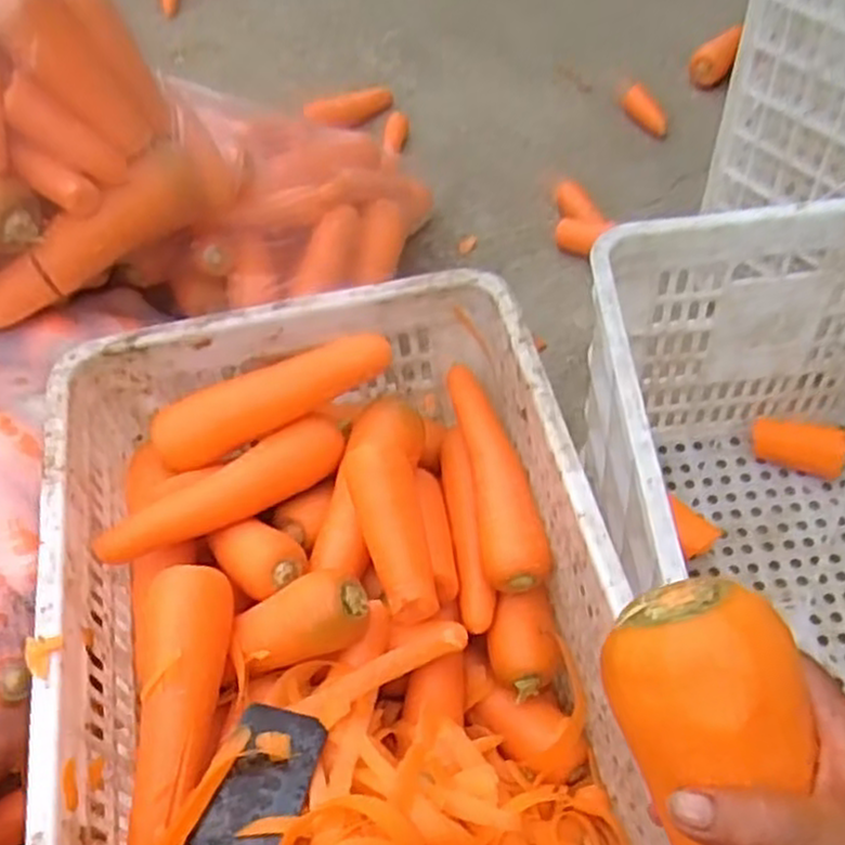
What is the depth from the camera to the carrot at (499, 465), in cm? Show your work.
Edges: (466, 368), (510, 594)
True size parallel to the image plane ≈ 18.6 cm
Size in the image = √((510 − 466)² + (594 − 368)²) = 230 px
Focal length ≈ 820 px
Depth = focal length × true size ÷ size in the image = 820 × 18.6 ÷ 230 = 66.3 cm
